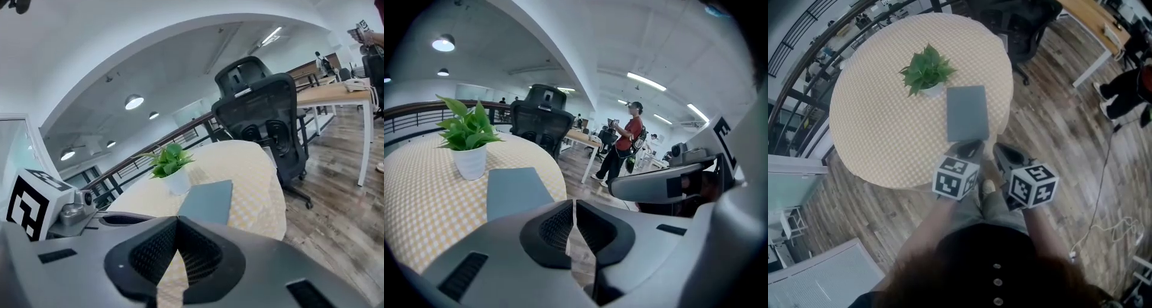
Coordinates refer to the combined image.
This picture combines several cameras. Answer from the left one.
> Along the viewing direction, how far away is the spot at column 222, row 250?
Measured from the camera, the spot at column 222, row 250 is 5.1cm away.
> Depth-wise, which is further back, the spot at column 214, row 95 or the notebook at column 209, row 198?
Between the spot at column 214, row 95 and the notebook at column 209, row 198, the more distant from the lens is the spot at column 214, row 95.
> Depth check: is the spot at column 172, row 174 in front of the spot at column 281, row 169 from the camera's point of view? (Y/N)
Y
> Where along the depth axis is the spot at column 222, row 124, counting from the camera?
The distance from the camera to the spot at column 222, row 124 comes out to 78.7cm.
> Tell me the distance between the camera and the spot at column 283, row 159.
From where the picture was taken, the spot at column 283, row 159 is about 66.8cm away.
